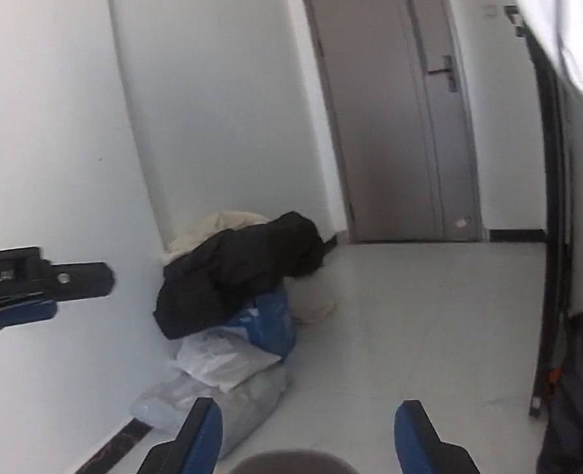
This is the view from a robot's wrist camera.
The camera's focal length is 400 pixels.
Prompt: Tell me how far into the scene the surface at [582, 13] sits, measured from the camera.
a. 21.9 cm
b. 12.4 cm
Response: a. 21.9 cm

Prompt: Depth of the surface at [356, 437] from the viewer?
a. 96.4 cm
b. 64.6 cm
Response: a. 96.4 cm

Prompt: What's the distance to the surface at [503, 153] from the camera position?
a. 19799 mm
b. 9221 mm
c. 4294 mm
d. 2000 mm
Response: d. 2000 mm

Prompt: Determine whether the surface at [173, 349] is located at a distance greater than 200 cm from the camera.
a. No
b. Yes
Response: a. No

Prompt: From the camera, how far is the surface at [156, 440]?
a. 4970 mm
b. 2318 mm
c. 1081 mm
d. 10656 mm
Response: c. 1081 mm

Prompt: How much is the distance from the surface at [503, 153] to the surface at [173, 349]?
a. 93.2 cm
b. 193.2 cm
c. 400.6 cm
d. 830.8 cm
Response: b. 193.2 cm

